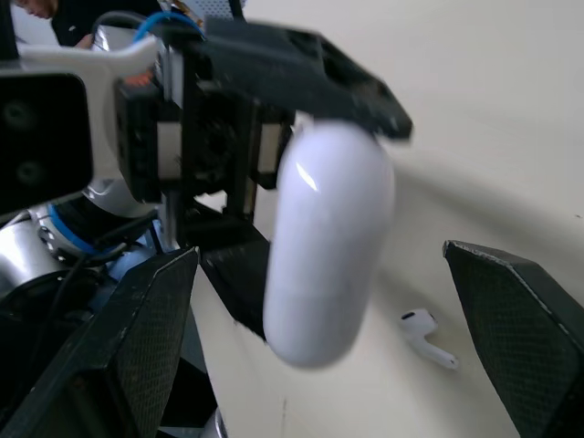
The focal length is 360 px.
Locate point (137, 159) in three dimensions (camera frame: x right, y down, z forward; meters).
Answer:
(-0.052, -0.021, 0.118)

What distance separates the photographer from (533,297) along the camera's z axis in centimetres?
6.5

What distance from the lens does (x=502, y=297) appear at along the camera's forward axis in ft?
0.243

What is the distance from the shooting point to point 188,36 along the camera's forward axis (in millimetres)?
105

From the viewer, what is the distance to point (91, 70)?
0.407 ft

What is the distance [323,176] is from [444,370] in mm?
126

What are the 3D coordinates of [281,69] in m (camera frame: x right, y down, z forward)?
(-0.003, -0.035, 0.082)

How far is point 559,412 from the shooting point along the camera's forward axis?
0.197 feet

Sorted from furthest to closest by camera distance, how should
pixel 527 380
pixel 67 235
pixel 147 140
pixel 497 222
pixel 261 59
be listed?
1. pixel 67 235
2. pixel 497 222
3. pixel 147 140
4. pixel 261 59
5. pixel 527 380

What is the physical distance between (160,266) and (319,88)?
0.051m

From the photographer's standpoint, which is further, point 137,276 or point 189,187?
point 189,187

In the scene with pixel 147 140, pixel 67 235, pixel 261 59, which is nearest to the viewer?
pixel 261 59

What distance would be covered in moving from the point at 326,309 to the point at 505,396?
4.1 cm

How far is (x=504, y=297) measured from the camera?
73mm

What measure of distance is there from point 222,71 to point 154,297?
64 millimetres

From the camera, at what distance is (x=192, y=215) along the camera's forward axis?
0.461ft

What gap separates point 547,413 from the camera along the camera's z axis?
0.202ft

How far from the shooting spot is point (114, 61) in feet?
0.424

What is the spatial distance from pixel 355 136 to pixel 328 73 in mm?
24

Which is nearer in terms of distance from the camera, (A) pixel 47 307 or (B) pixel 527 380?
(B) pixel 527 380

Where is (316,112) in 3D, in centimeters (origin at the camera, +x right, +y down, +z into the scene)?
(0.5, -2.3, 7.7)

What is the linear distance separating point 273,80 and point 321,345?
0.063 m

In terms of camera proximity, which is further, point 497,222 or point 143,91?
point 497,222
